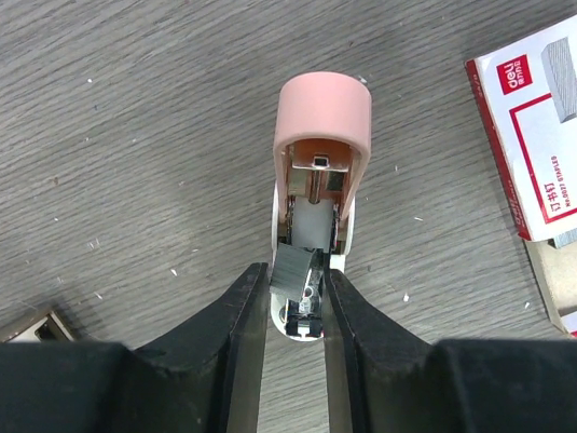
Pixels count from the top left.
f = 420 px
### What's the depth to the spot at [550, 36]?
13.2 centimeters.

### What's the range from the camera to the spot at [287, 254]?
14.3 centimeters.

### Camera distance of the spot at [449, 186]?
15.8 centimeters.

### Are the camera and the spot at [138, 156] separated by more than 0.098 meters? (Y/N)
Y.

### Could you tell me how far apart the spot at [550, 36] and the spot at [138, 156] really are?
14.7 centimeters.

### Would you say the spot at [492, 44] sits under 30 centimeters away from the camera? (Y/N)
Y.

